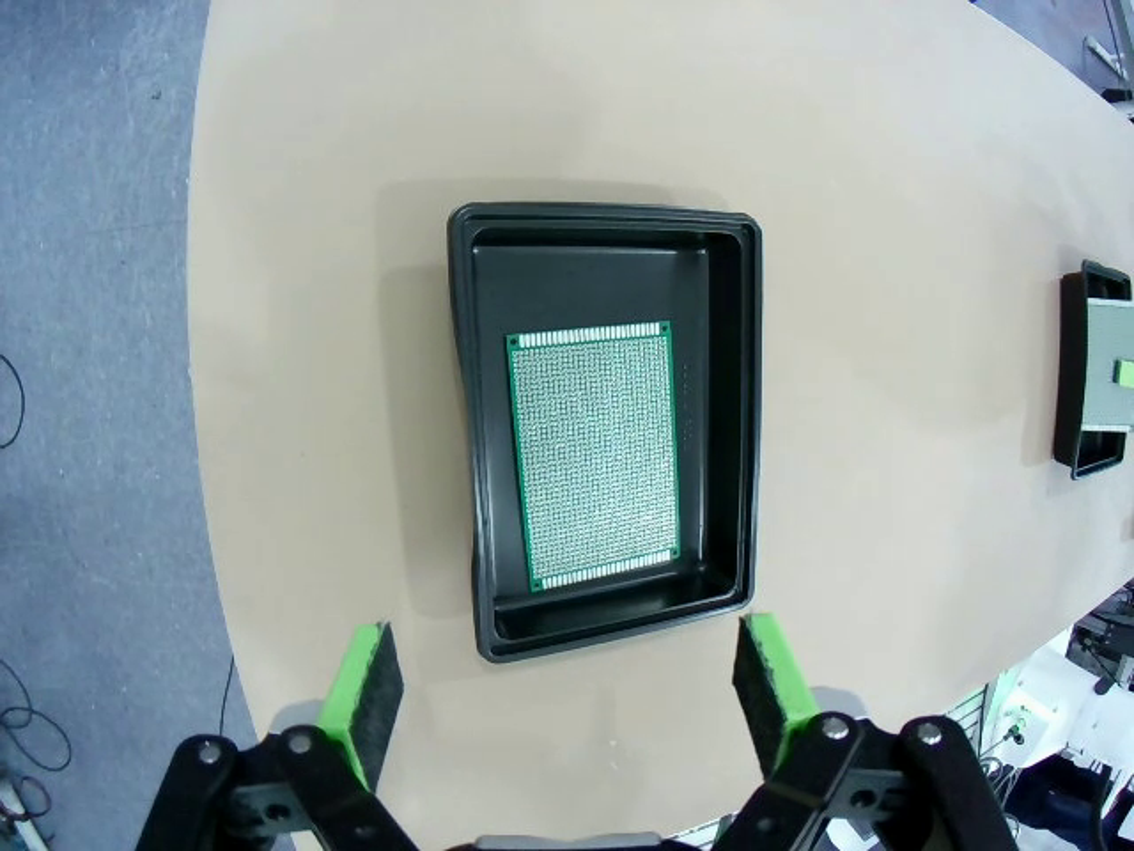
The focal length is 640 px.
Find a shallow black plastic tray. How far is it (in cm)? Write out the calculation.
Location: (534, 266)
Edges: (603, 206), (615, 637)
Size in the image = √((615 - 603)² + (637 - 206)²) = 431 px
True size ≈ 18.7 cm
Distance from the camera = focal length × true size / size in the image = 640 × 18.7 / 431 = 27.8 cm
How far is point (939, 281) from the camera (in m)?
0.36
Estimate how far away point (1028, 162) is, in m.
0.39
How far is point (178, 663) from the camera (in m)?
1.03
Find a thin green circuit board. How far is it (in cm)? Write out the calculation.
Location: (592, 389)
Edges: (587, 328), (608, 575)
Size in the image = √((608 - 587)² + (575 - 328)²) = 248 px
True size ≈ 11.9 cm
Distance from the camera = focal length × true size / size in the image = 640 × 11.9 / 248 = 30.7 cm
